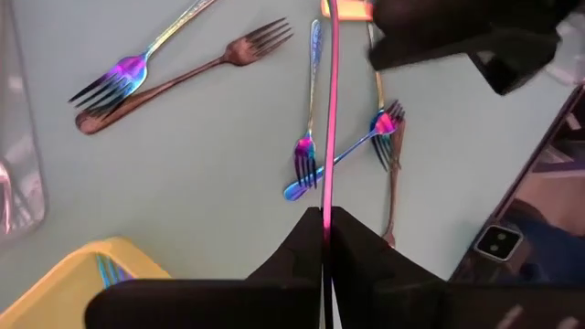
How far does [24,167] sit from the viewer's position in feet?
0.76

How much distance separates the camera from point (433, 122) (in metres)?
0.37

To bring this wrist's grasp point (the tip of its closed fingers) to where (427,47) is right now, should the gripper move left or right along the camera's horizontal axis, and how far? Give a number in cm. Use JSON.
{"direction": "right", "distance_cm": 4.7}

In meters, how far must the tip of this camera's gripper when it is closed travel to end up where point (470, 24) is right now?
0.11

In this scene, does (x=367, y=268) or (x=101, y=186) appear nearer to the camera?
(x=367, y=268)

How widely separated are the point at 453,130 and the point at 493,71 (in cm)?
20.8

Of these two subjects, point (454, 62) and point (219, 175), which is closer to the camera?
point (219, 175)

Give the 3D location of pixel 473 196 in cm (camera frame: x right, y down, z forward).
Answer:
(24.2, 3.9, 39.7)

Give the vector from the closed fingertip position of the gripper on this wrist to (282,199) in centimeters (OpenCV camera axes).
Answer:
(-2.3, 1.4, 19.8)

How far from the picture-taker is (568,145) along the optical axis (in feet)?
1.50

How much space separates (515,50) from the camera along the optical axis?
13.3 centimetres

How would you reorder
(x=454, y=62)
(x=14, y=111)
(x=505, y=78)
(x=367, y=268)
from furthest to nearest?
(x=454, y=62)
(x=14, y=111)
(x=505, y=78)
(x=367, y=268)

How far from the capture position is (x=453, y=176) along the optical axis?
384 mm

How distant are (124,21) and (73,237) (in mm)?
189

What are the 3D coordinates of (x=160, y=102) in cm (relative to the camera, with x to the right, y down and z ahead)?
(-12.1, -5.8, 26.4)

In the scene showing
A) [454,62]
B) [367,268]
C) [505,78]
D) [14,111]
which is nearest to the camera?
[367,268]

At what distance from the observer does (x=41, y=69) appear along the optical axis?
23.4 centimetres

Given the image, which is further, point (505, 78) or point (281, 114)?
point (281, 114)

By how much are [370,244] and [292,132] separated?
0.24 meters

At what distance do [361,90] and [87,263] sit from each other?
31.5cm

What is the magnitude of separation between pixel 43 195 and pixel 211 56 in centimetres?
18.4

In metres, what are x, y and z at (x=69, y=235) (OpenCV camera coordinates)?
(-0.190, 0.057, 0.246)

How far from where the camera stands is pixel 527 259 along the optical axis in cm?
41.5

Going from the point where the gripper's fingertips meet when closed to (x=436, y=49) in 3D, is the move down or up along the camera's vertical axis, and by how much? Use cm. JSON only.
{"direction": "up", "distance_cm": 7.0}

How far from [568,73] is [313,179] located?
0.44 m

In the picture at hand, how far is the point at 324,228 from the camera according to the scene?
0.09 meters

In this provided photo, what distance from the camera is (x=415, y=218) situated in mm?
365
